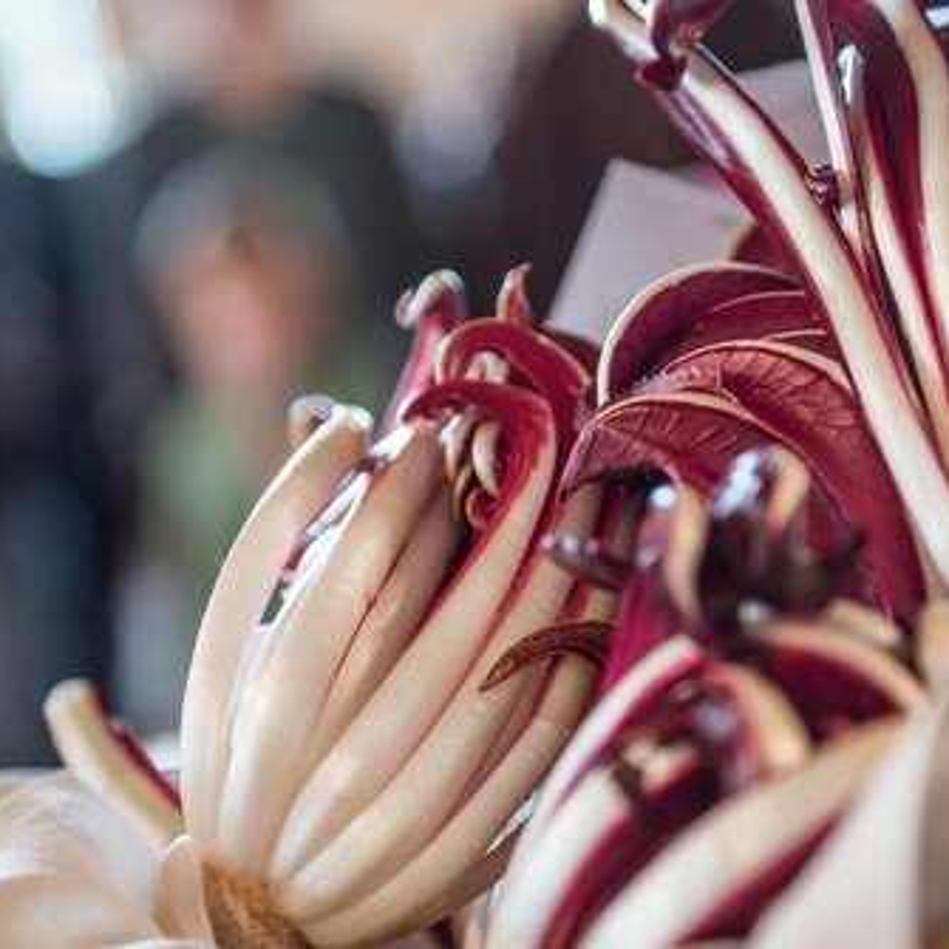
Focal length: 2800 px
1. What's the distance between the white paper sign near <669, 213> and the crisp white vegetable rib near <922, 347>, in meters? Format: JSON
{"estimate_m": 0.228}
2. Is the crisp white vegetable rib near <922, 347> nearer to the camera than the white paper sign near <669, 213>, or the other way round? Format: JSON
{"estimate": "crisp white vegetable rib"}
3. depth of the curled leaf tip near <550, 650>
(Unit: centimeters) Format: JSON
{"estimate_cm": 66.2}
